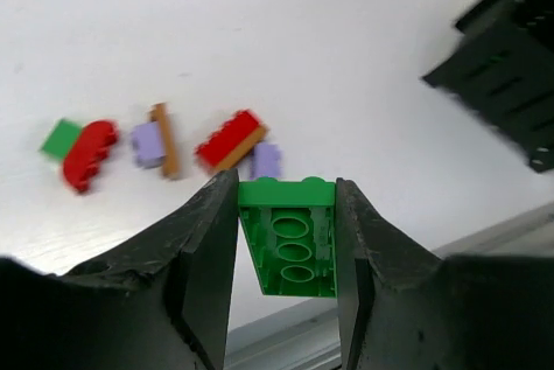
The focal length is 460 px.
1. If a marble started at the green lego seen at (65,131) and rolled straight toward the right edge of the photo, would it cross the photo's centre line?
yes
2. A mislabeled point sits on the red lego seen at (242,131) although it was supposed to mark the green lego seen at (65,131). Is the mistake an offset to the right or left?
right
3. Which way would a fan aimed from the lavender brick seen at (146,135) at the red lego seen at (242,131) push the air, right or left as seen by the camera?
right
